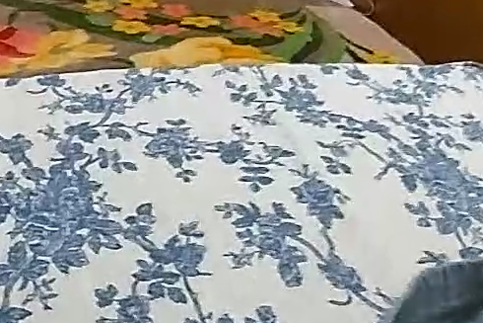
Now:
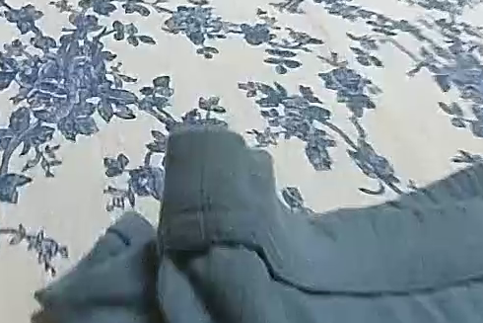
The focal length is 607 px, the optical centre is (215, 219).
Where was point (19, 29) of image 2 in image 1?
[11, 160]
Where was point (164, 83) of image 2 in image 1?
[146, 211]
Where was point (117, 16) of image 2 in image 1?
[101, 142]
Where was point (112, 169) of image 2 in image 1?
[103, 299]
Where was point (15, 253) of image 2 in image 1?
out of view
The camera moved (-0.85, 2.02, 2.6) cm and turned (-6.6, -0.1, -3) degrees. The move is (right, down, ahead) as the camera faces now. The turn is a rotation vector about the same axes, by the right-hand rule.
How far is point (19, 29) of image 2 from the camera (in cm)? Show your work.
Match in image 1: (11, 160)
Lens distortion: too large to triangulate
Depth by eye ≈ 27.4 cm
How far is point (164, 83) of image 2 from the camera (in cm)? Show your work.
Match in image 1: (146, 211)
Lens distortion: small
With the camera's turn undone = (146, 211) rotated by (6.6, 0.1, 3) degrees = (149, 137)
Disparity in y = 137 - 83 = 54 px
Pixels from centre = 137 - 219 = -82 px
Depth = (focal length · move down - pixels from centre · move ahead) / disparity = (607 · 2.02 - (-82) · 2.6) / 54 = (1226.14 - (-213.2)) / 54 = 1439.34 / 54 = 26.7 cm
